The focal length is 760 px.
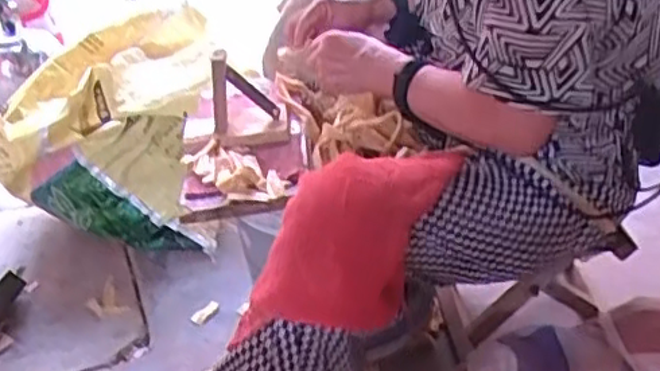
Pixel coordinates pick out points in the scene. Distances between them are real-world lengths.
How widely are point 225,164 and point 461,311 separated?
41.6cm

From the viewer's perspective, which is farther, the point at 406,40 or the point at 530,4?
the point at 406,40

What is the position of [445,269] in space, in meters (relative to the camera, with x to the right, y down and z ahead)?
(0.125, 0.091, 0.826)

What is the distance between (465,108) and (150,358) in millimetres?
624

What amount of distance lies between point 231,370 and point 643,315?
0.457m

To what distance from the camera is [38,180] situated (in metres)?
1.295

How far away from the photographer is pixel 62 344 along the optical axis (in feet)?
3.876

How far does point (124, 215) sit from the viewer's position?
1.320 metres

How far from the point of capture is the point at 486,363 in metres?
0.849

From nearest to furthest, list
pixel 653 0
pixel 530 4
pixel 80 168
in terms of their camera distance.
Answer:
1. pixel 530 4
2. pixel 653 0
3. pixel 80 168

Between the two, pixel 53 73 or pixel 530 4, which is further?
pixel 53 73

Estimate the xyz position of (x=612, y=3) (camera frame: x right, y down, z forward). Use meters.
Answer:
(0.298, -0.193, 0.796)

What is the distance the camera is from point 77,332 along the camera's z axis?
120.4 cm

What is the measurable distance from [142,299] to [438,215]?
0.654 m

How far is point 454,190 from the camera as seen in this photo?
0.810m

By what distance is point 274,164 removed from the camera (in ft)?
3.086

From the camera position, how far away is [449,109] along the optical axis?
2.718 feet

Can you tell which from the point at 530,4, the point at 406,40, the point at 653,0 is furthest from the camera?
the point at 406,40

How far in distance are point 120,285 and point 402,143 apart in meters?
0.575

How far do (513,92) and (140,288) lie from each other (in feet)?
2.514

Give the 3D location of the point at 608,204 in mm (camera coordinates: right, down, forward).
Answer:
(338, 24, 919)

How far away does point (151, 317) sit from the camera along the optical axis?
1.217m

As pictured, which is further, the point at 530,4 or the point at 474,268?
the point at 474,268
